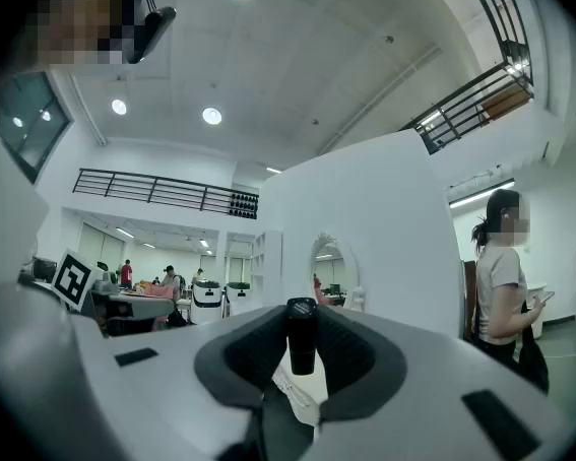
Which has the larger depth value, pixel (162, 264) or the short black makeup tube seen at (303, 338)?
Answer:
pixel (162, 264)
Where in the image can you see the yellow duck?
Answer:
no yellow duck in view
